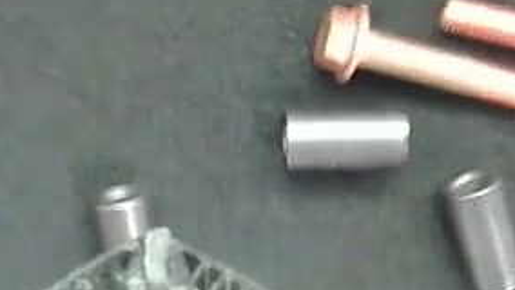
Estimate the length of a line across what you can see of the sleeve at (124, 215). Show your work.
Physical size ≈ 1.5 cm
Edges: (94, 219), (146, 213)
Size in the image = √((146 − 94)² + (219 − 213)²) = 52 px
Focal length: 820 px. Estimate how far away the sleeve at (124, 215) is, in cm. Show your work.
Depth = focal length × physical size ÷ size in the image = 820 × 1.5 ÷ 52 = 23.7 cm
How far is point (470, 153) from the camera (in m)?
0.236
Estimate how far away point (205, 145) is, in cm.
23.4
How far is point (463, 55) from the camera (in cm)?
22.7
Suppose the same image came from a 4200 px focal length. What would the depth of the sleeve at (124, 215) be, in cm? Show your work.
Depth = focal length × physical size ÷ size in the image = 4200 × 1.5 ÷ 52 = 121.2 cm
